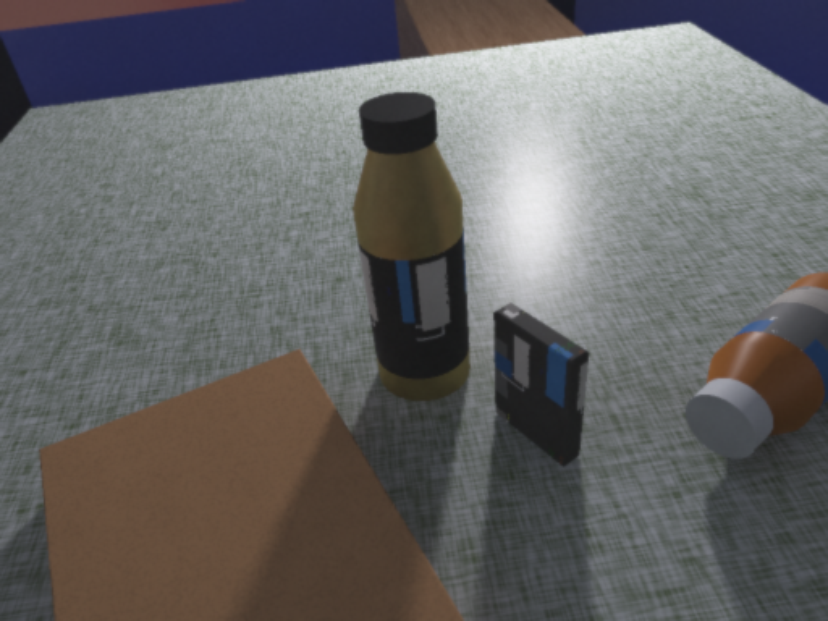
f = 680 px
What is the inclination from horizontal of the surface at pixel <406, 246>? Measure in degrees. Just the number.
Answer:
90
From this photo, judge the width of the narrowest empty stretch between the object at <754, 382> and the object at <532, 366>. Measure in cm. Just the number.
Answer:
4
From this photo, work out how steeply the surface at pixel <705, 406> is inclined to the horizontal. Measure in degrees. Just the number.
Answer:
90
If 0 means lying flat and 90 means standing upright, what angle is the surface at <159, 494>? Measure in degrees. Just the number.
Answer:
0
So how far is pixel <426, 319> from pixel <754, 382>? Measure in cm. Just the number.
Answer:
14
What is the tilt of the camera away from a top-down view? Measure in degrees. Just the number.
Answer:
52
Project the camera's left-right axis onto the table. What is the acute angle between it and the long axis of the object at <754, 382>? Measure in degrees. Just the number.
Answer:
41
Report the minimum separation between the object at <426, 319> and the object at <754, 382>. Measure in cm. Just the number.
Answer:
10
